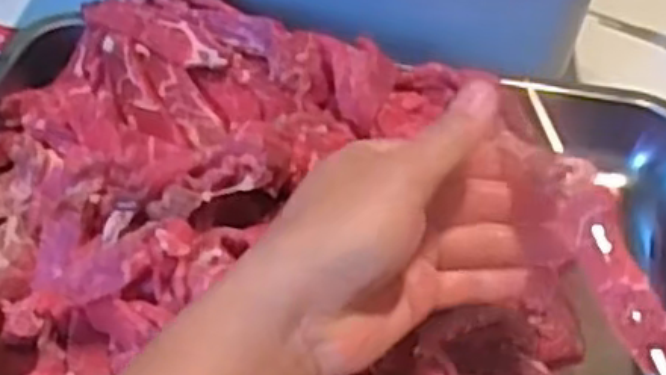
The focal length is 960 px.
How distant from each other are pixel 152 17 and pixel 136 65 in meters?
0.031

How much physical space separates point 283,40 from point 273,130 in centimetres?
8.0

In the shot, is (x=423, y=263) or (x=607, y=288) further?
(x=423, y=263)

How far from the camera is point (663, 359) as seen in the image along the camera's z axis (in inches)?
12.96

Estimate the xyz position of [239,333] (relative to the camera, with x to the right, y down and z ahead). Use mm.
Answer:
(-31, 49, 319)

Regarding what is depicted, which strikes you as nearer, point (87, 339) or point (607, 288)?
point (607, 288)

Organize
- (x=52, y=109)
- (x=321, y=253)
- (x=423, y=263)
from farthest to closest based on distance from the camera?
(x=52, y=109) > (x=423, y=263) > (x=321, y=253)

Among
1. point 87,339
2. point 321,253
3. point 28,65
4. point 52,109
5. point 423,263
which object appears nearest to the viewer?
point 321,253

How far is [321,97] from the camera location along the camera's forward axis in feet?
1.744

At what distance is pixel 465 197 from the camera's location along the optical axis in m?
0.391

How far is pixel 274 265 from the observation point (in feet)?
1.066

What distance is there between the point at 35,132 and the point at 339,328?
0.249 meters

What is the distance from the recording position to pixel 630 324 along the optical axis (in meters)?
0.339

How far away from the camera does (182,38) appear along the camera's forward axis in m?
0.531

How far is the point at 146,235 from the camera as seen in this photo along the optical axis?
0.411 m

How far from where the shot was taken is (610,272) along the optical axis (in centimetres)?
34.6

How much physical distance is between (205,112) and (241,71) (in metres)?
0.034

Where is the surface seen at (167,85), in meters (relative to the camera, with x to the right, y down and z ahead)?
(-0.089, -0.054, 0.522)

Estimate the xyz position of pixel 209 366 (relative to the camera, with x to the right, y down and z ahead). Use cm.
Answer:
(-4.1, 5.9, 31.4)

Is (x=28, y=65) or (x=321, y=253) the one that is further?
(x=28, y=65)

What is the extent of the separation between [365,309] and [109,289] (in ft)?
0.449

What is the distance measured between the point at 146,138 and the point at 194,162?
0.034 m

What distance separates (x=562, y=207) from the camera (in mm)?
362
